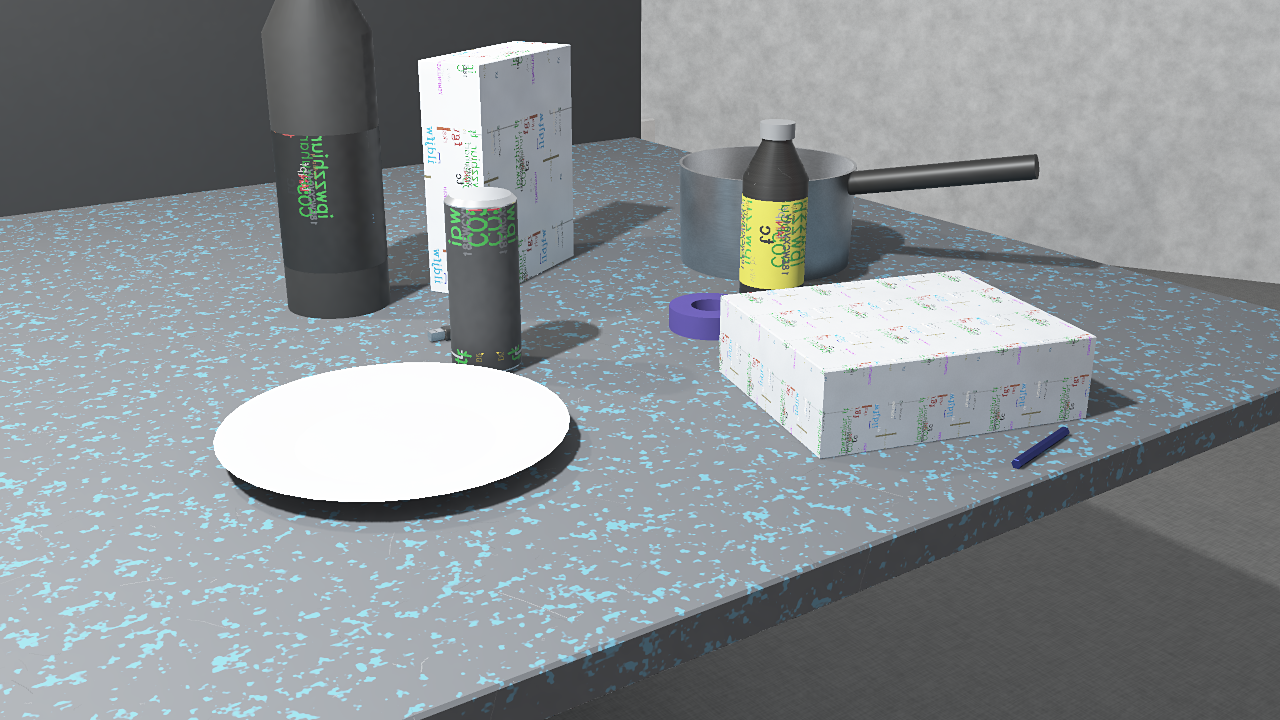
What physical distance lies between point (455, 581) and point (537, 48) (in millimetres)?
632

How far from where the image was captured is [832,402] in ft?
2.648

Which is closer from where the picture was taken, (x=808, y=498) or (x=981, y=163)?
(x=808, y=498)

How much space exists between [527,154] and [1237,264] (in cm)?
323.0

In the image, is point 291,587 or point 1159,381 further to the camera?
point 1159,381

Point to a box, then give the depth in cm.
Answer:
(501, 144), 111.0 cm

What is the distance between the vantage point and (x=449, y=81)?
1.076 metres

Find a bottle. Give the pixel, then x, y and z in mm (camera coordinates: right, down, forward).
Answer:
(774, 212), at (115, -126, 1089)

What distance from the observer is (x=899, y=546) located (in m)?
0.729

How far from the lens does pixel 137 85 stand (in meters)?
1.449

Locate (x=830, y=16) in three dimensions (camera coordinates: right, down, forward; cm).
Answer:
(60.2, -108.6, 403.9)

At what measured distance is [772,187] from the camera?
108.2cm

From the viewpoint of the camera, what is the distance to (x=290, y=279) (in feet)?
3.557

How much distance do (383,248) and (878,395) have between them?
0.481 meters

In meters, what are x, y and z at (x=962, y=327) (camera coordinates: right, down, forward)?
(0.221, -0.022, 0.877)

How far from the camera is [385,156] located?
1648 mm

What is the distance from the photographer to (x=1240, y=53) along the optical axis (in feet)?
11.824

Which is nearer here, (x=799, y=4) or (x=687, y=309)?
(x=687, y=309)

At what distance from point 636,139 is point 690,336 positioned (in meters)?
0.864
